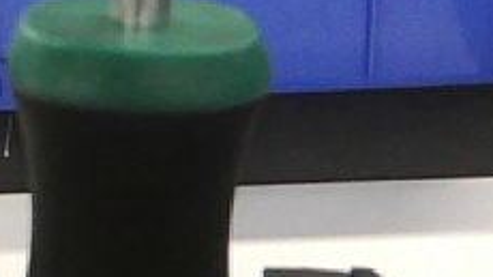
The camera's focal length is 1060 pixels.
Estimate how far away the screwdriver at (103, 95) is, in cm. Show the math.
Actual size ≈ 2.2 cm
Edge pixels: (17, 94), (259, 99)
Size in the image = sqrt((259 - 17)^2 + (99 - 94)^2) = 242 px
Depth = focal length * actual size / size in the image = 1060 * 2.2 / 242 = 9.6 cm
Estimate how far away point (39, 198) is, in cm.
10.1
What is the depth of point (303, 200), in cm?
79.7
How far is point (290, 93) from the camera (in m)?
0.841
